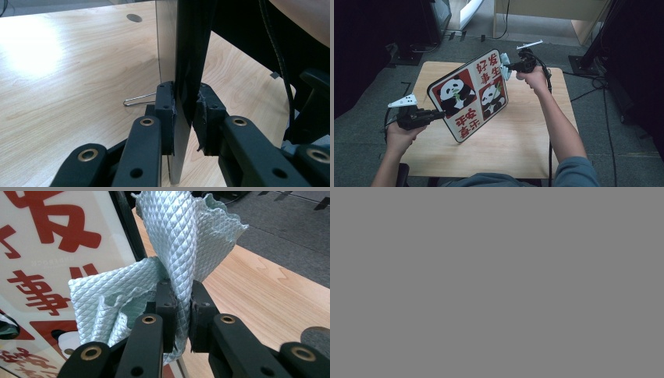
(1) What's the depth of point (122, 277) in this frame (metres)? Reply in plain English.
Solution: Point (122, 277) sits 0.090 m from the camera.
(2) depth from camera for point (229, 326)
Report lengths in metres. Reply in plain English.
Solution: The estimated depth of point (229, 326) from the camera is 0.067 m.
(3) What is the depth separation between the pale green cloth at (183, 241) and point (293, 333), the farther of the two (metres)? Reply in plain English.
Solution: From the camera, point (293, 333) is more distant than the pale green cloth at (183, 241) by 0.162 m.
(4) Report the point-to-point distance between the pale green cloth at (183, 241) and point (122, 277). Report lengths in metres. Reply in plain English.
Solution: Taking depth into account, the pale green cloth at (183, 241) and point (122, 277) are 0.037 m apart.
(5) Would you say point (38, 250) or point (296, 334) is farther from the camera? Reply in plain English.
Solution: Of point (38, 250) and point (296, 334), the more distant from the viewpoint is point (296, 334).
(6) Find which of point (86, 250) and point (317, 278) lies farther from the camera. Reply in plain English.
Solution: Of point (86, 250) and point (317, 278), the more remote from the camera is point (317, 278).
